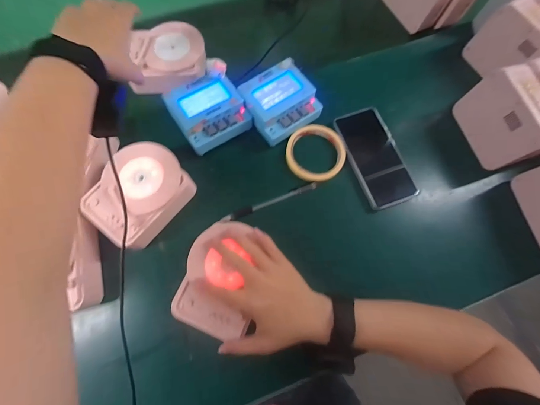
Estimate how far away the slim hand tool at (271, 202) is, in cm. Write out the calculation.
Edge pixels: (220, 221), (316, 183)
Physical span parallel to the image plane ≈ 15.8 cm
Span in pixels = sqrt((316 - 220)^2 + (221 - 183)^2) = 103 px
Focal length ≈ 260 px
Distance from the camera = focal length * physical span / span in pixels = 260 * 15.8 / 103 = 39.9 cm
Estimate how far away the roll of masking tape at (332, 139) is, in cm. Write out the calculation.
Edge pixels: (285, 153), (346, 153)
Physical span parallel to the image plane ≈ 9.8 cm
Span in pixels = 346 - 285 = 61 px
Distance from the camera = focal length * physical span / span in pixels = 260 * 9.8 / 61 = 41.8 cm
